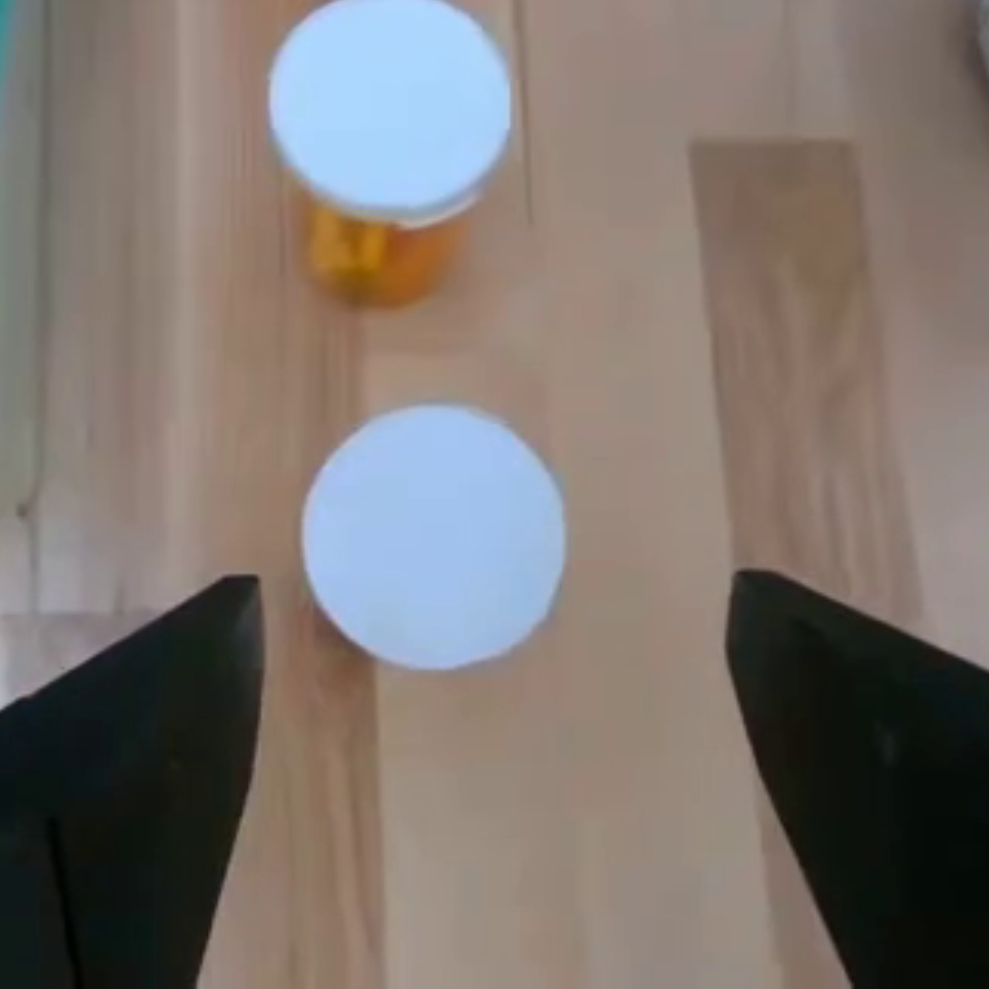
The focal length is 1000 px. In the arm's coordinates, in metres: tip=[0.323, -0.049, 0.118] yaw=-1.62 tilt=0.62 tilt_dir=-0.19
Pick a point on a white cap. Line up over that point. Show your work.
White cap: pixel (434, 535)
Where the gripper would land: (443, 656)
Error right in the picture ≈ -0.002 m
Error up in the picture ≈ 0.020 m
Picture right, in the arm's axes = (cos(yaw), sin(yaw)) = (cos(-1.62), sin(-1.62)) = (-0.049, -0.999)
Picture up, in the arm's axes = (-sin(yaw), cos(yaw)) = (0.999, -0.049)
Move = error right × picture right + error up × picture up = -0.002 × (-0.049, -0.999) + 0.020 × (0.999, -0.049) = (0.020, 0.001) m
New position = tip + move = (0.323, -0.049) + (0.020, 0.001) = (0.343, -0.048) m
Distance to move = √(0.020² + 0.001²) = 0.02002 m
Lined up before moving (within 0.02 m)? 0.02002 ≥ 0.02, so no
